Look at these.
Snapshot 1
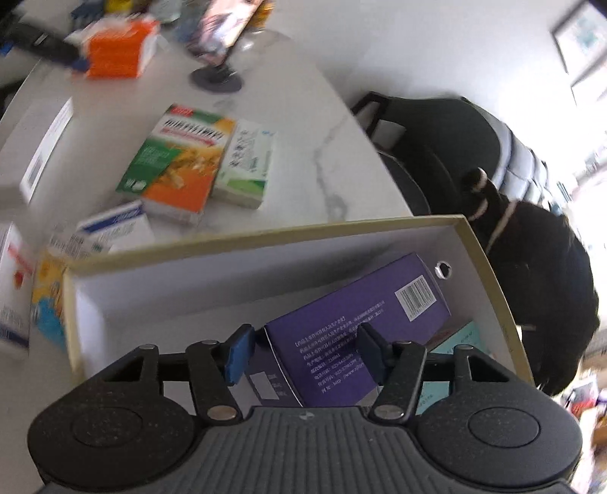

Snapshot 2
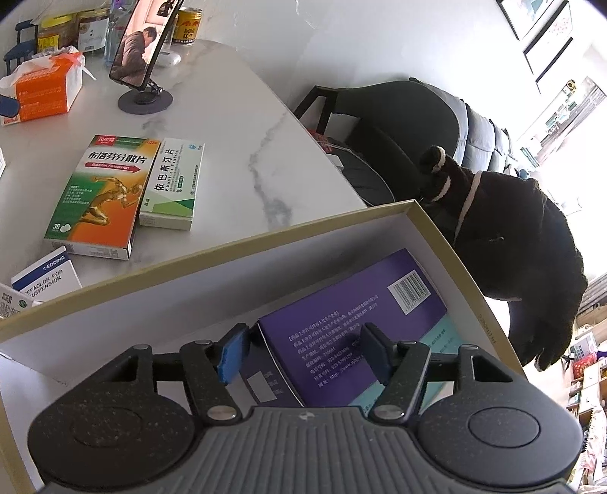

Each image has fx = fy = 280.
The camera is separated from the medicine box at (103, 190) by 206 mm.
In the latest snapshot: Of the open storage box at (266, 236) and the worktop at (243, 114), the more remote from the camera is the worktop.
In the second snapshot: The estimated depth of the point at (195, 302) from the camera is 153 mm.
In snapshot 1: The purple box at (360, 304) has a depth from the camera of 152 mm.
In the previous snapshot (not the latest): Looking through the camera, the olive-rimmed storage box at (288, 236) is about 144 mm away.
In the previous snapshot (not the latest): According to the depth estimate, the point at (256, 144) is 294 mm from the camera.
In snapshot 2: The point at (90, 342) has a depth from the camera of 114 mm.
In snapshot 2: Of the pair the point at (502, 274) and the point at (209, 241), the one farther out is the point at (502, 274).
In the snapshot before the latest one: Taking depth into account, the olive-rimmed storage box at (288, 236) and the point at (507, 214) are 773 mm apart.
